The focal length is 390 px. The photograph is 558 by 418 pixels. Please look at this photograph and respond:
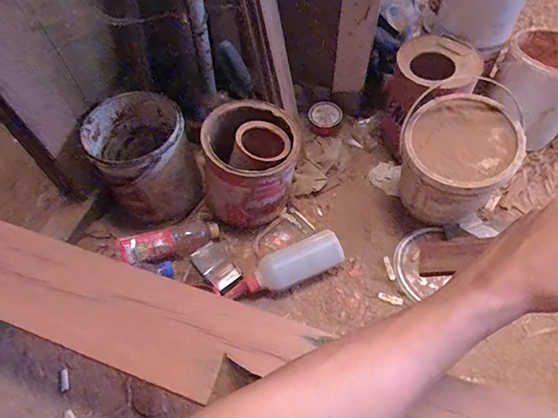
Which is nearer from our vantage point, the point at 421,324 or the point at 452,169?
the point at 421,324

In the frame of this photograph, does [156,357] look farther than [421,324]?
Yes

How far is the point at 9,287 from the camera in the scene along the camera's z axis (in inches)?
18.37

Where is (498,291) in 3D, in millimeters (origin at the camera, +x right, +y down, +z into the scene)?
(152, 57, 271)

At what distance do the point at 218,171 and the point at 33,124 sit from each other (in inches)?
14.65

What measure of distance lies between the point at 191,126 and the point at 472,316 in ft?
2.762

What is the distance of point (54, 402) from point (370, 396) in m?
0.668

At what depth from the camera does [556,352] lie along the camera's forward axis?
65.5 cm

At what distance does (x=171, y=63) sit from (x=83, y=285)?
0.463 meters

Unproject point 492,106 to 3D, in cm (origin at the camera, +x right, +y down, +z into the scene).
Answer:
(36.7, -17.6, 67.3)

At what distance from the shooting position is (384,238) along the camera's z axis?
0.769 m

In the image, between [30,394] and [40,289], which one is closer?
[40,289]

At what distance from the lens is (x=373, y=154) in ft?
2.924

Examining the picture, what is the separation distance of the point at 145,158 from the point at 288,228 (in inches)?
12.10

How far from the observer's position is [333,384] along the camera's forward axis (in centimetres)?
21.6

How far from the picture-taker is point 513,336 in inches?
26.41

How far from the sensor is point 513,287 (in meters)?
0.272

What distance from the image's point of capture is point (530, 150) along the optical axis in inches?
34.06

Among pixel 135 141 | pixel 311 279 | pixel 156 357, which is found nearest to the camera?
pixel 156 357

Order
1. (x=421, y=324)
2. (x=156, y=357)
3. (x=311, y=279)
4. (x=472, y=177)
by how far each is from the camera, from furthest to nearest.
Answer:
(x=311, y=279) > (x=472, y=177) > (x=156, y=357) > (x=421, y=324)

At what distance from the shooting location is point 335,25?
783mm

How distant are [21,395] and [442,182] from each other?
78.7cm

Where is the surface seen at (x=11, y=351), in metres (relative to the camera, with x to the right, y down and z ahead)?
(-0.484, 0.258, 0.708)
